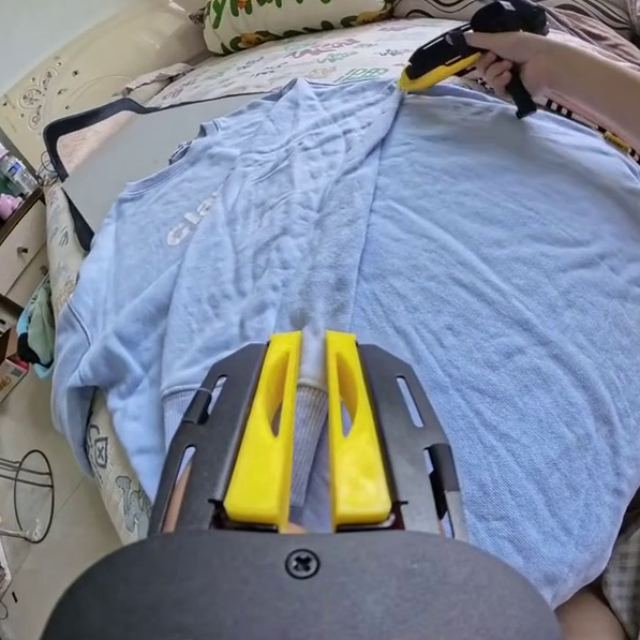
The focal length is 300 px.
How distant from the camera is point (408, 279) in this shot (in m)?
0.231

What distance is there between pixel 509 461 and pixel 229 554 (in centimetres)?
17.0

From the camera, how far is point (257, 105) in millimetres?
534

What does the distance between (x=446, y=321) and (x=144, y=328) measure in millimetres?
280

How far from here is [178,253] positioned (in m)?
0.334

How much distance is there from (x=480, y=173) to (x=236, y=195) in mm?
290

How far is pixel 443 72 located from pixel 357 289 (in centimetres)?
34.2

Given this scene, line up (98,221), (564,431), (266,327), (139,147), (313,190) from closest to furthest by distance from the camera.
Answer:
1. (564,431)
2. (266,327)
3. (313,190)
4. (98,221)
5. (139,147)

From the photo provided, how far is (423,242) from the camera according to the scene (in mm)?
247

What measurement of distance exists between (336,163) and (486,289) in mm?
235

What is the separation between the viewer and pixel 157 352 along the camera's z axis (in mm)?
273

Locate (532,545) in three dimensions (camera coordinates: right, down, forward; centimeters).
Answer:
(12.6, 13.0, 11.9)

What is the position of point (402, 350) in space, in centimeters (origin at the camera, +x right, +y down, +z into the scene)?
(5.7, 2.0, 20.3)

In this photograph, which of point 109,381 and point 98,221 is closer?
point 109,381

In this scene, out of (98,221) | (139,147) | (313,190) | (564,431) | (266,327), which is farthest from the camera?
(139,147)

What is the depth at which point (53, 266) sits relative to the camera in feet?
1.903

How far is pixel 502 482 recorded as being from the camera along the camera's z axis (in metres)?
0.142

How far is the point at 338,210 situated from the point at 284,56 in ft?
3.466

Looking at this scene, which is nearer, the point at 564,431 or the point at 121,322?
the point at 564,431

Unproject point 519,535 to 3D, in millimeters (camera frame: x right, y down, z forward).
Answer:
(116, 123, 124)

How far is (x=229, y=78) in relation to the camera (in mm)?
907

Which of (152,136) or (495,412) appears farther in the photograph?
(152,136)

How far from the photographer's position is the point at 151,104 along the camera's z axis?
1.173 m
